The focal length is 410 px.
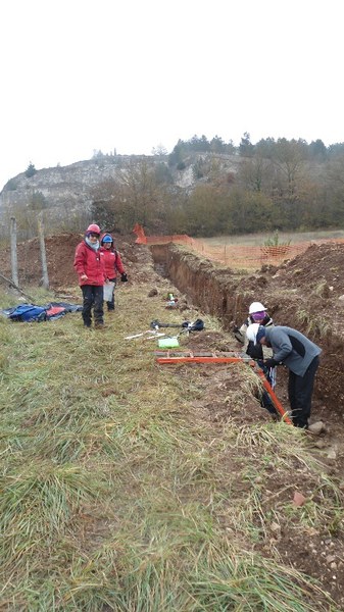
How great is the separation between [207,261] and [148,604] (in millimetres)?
15382

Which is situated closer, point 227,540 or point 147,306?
point 227,540

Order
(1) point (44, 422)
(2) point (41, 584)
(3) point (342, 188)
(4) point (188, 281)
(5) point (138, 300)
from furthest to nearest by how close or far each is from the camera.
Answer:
(3) point (342, 188), (4) point (188, 281), (5) point (138, 300), (1) point (44, 422), (2) point (41, 584)

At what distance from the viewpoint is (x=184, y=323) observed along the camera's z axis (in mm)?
6828

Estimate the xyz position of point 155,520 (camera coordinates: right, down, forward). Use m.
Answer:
(-0.10, 1.29, 2.45)

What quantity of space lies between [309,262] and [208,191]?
29.2 meters

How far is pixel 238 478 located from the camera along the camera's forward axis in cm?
286

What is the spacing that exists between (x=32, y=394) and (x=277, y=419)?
275cm

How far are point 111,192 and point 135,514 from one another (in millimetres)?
35137

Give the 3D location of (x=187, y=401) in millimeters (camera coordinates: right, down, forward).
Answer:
(155, 968, 4129)

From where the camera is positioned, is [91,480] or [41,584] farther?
[91,480]

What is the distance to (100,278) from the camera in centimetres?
696

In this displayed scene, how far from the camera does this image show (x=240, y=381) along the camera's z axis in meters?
4.48

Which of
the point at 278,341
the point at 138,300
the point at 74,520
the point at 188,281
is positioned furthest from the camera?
the point at 188,281

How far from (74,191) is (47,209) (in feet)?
132

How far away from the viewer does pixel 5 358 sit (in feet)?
16.9

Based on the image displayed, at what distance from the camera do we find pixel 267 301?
29.6ft

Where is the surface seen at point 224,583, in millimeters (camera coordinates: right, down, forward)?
(261, 1395, 2041)

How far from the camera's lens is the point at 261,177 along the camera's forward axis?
1602 inches

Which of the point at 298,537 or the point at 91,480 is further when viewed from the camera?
the point at 91,480

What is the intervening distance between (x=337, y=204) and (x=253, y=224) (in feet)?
24.7

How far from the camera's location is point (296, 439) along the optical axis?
3.48m

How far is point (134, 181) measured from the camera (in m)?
34.3
